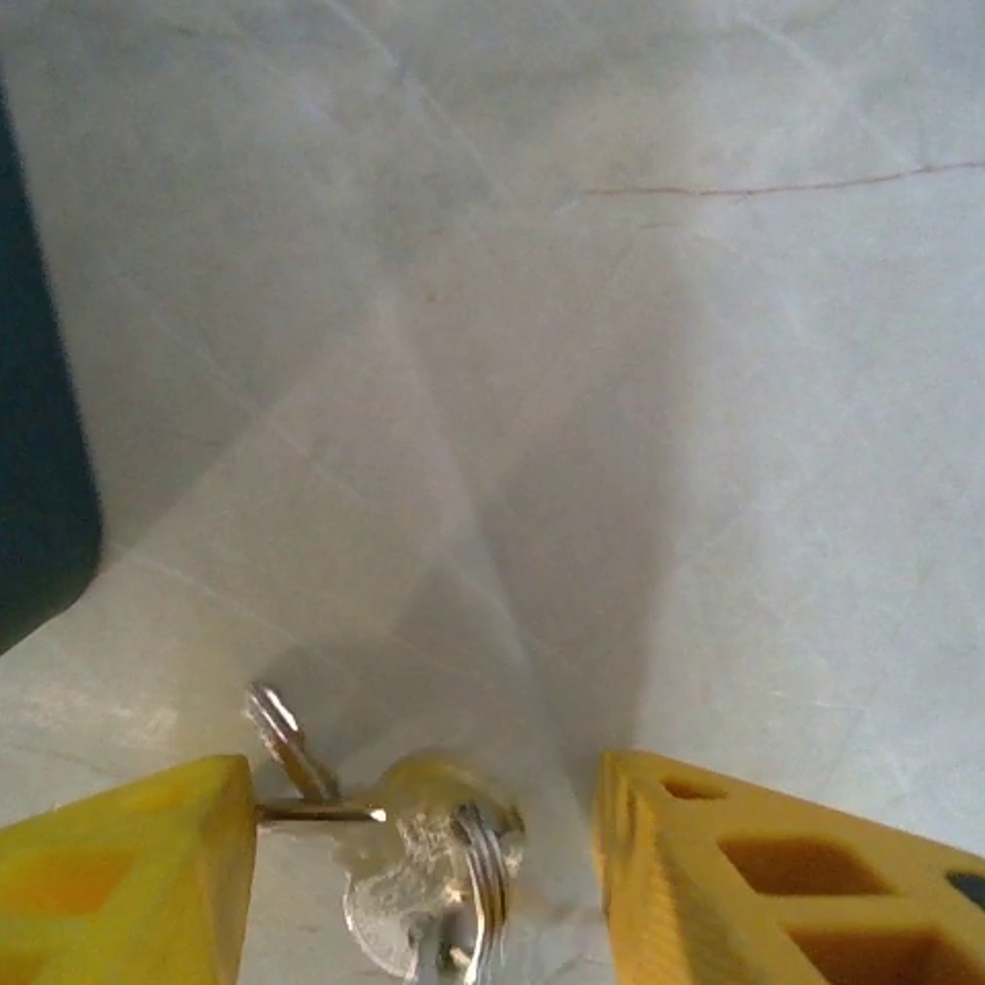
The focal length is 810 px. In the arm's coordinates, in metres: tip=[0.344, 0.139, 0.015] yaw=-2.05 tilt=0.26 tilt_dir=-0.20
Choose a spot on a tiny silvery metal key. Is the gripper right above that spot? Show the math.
Tiny silvery metal key: pixel (419, 873)
Where the gripper would land: (422, 792)
Offset right in the image ≈ -0.001 m
Offset up in the image ≈ -0.009 m
Image right, in the arm's axes = (cos(yaw), sin(yaw)) = (cos(-2.05), sin(-2.05)) = (-0.461, -0.887)
Image up, in the arm's axes = (-sin(yaw), cos(yaw)) = (0.887, -0.461)
Move = offset right × image right + offset up × image up = -0.001 × (-0.461, -0.887) + (-0.009) × (0.887, -0.461) = (-0.008, 0.005) m
Target = tip + move = (0.344, 0.139) + (-0.008, 0.005) = (0.336, 0.144) m
Distance to move = √((-0.008)² + 0.005²) = 0.009 m
Lined up (within 0.02 m)? 0.009 < 0.02, so yes
